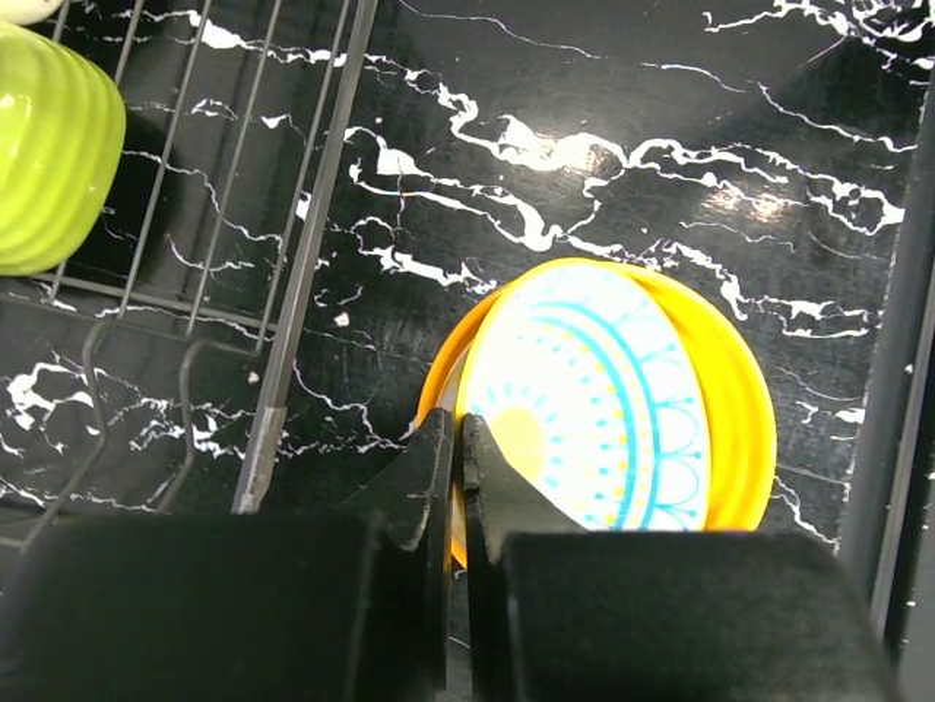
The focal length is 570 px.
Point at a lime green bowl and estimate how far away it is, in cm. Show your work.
Pixel: (63, 116)
Endpoints: (62, 47), (62, 261)
Size in the image = 261 - 47 = 214 px
Actual size ≈ 8.6 cm
Depth = focal length × actual size / size in the image = 570 × 8.6 / 214 = 22.9 cm
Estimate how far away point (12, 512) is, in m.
0.252
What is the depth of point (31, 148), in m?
0.208
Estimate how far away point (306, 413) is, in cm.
26.3
